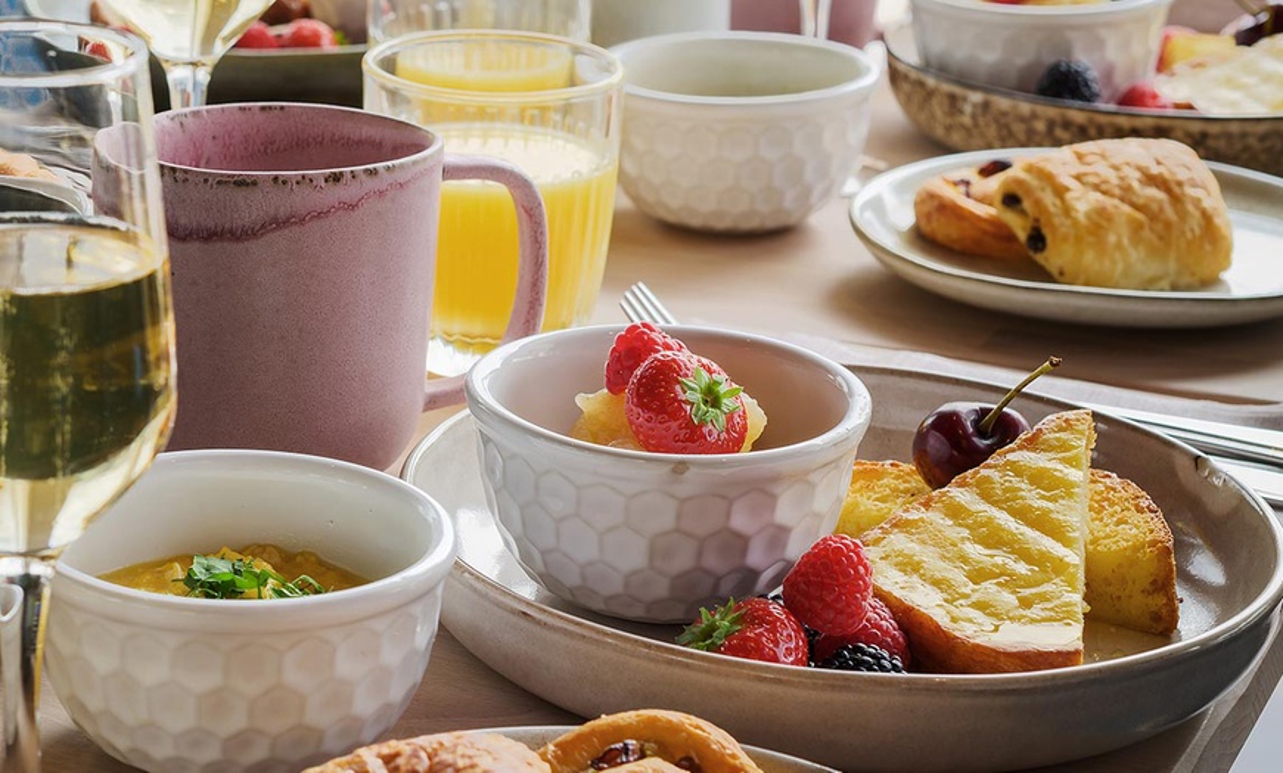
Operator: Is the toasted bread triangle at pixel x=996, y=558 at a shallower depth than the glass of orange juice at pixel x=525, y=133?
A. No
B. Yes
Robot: B
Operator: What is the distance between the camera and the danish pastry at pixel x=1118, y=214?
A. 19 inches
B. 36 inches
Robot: B
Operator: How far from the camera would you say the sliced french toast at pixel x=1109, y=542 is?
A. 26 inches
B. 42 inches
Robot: A
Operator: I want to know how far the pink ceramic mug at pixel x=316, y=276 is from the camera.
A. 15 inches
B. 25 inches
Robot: B
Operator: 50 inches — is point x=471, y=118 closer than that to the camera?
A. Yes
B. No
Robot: A
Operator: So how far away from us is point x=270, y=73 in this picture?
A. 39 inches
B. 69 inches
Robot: A
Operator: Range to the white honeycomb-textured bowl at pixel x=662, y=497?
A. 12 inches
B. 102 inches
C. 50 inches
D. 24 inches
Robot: D
